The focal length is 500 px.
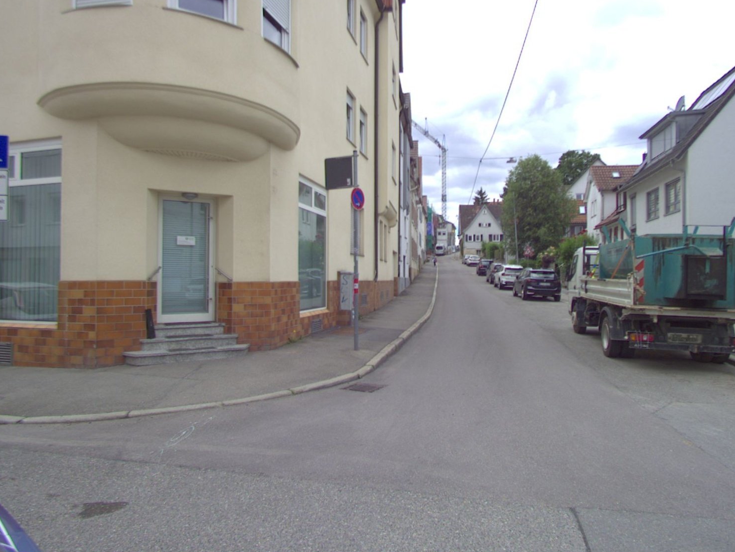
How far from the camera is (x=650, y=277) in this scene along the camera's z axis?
26.0ft

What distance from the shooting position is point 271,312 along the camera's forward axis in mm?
9032

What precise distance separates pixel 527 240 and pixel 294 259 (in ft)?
136

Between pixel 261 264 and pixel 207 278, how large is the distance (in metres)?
0.99

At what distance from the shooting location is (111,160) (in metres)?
7.73

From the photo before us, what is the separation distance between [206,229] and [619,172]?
3437 cm

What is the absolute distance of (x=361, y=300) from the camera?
15.3 m

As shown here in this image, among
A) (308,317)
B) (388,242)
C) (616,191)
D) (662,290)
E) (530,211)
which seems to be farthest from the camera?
(530,211)

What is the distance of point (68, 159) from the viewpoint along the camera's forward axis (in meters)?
7.78

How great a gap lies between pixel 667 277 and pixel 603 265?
2.67 meters

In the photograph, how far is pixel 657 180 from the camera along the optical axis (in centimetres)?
2320

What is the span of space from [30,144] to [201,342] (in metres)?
4.14

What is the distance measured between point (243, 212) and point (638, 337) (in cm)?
681

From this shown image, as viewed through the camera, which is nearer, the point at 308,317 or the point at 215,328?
the point at 215,328

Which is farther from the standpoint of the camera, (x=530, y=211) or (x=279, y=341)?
(x=530, y=211)

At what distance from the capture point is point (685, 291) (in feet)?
24.3

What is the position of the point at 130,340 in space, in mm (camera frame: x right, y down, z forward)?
(-3664, 971, 7833)

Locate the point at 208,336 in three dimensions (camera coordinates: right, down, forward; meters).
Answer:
(-2.68, 0.99, 8.50)

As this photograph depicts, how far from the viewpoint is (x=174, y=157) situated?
8.20 metres

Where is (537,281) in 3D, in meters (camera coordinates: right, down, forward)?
(8.13, 0.26, 23.44)

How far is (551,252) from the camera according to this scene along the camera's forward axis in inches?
1507

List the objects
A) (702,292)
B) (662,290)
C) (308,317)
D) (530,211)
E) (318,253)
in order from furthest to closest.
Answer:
(530,211) > (318,253) > (308,317) > (662,290) > (702,292)
